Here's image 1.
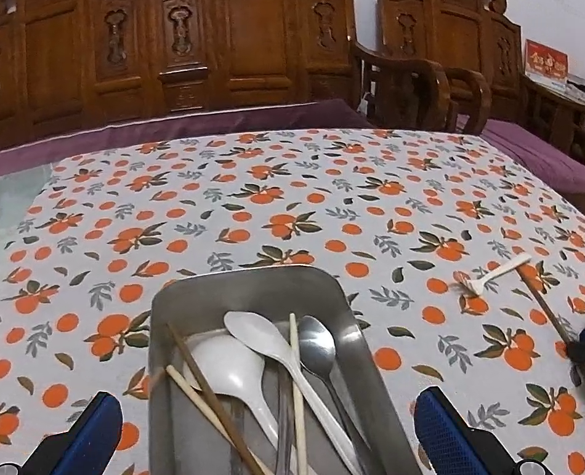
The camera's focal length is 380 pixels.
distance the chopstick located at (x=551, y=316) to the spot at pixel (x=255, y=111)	103 centimeters.
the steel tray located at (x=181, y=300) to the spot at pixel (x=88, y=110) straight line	115 centimeters.
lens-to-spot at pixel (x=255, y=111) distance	114 centimeters.
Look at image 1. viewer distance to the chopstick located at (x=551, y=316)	30 centimeters.
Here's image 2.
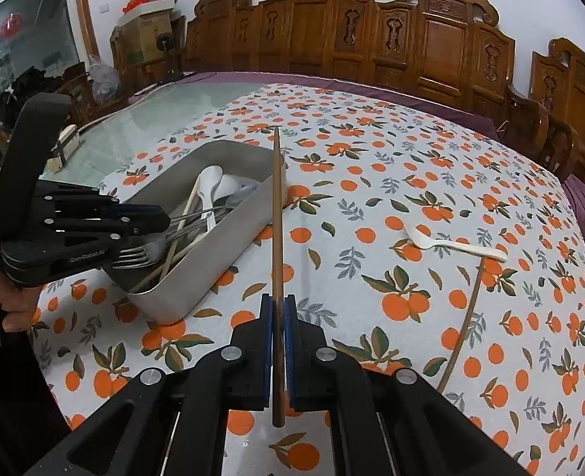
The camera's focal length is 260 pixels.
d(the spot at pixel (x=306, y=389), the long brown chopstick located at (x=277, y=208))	11 centimeters.
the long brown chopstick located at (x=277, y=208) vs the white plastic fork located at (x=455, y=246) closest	The long brown chopstick.
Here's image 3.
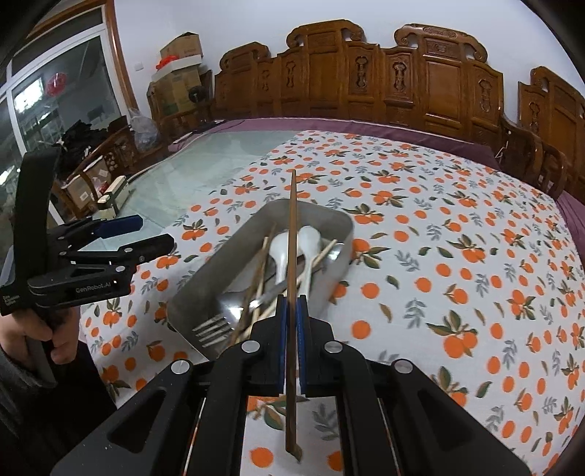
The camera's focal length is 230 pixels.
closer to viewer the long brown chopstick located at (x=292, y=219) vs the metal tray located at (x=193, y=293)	The long brown chopstick.
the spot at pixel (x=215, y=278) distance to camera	25 centimeters.
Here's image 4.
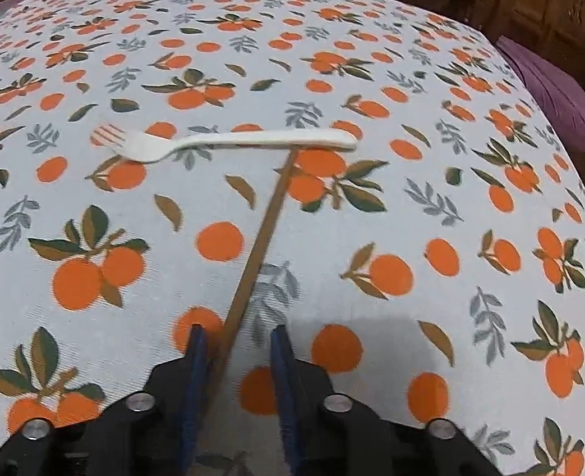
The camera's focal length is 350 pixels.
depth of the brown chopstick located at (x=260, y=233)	16 centimeters.
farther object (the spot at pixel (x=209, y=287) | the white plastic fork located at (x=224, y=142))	The white plastic fork located at (x=224, y=142).
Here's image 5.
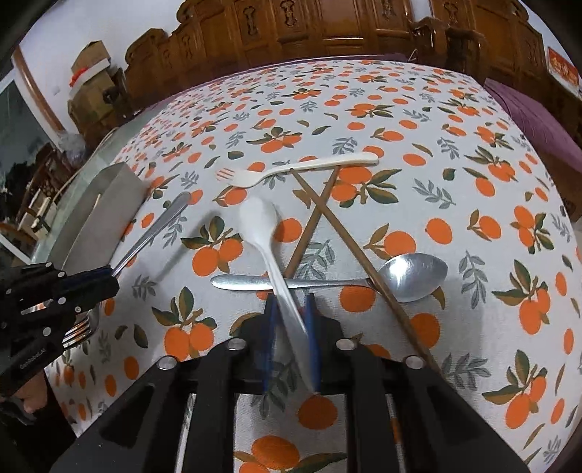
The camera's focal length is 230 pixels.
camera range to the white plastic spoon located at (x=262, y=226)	16 centimeters.
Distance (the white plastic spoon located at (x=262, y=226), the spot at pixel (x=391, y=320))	11 centimeters.
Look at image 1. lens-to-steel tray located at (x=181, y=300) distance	24 centimeters.
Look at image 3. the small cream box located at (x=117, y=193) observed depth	52 centimeters.
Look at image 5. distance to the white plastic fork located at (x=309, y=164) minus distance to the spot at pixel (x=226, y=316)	5 centimeters.
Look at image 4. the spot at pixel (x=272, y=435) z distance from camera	11 centimeters.
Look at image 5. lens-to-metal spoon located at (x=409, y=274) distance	11 centimeters.
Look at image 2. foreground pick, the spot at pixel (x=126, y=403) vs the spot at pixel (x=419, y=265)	The spot at pixel (x=126, y=403).
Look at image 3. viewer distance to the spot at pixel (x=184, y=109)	148 centimeters.
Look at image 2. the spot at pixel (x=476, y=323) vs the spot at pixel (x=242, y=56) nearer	The spot at pixel (x=476, y=323).
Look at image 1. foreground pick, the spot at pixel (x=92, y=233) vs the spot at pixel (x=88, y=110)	The spot at pixel (x=92, y=233).
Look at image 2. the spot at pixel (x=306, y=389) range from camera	7 centimeters.
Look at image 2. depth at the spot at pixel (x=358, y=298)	21 centimeters.
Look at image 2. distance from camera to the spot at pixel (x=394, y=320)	20 centimeters.
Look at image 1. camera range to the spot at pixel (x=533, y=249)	39 centimeters.
